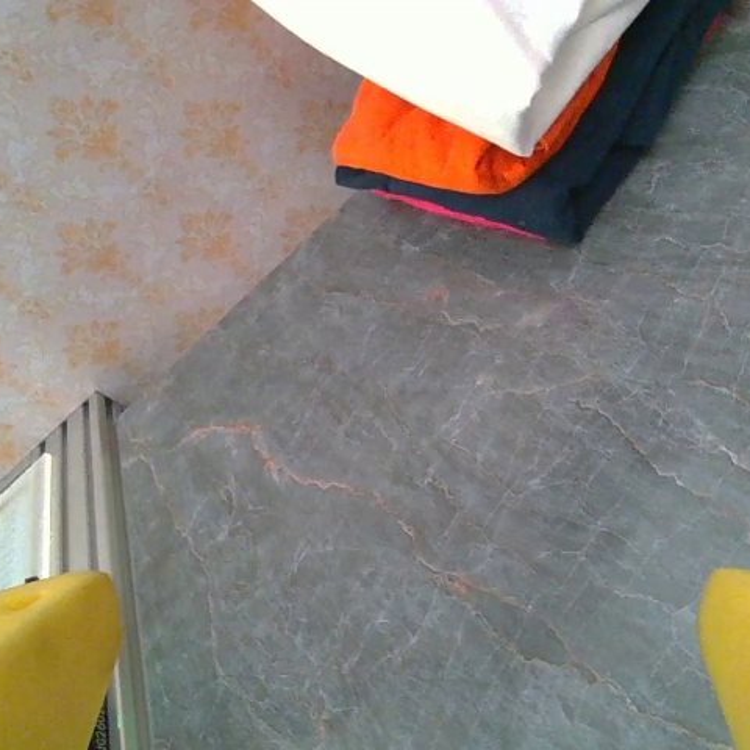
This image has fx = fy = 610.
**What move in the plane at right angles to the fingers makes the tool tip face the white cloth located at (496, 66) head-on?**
Right by 3.8cm / up by 7.6cm.

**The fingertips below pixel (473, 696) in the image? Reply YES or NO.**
NO.

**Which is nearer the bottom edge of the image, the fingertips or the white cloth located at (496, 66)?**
The fingertips.

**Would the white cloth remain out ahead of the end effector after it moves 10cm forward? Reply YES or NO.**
YES.

